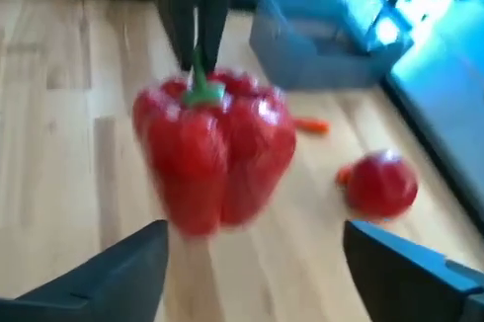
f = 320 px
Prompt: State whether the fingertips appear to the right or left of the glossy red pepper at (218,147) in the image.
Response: right

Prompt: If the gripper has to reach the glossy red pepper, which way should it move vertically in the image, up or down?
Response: up

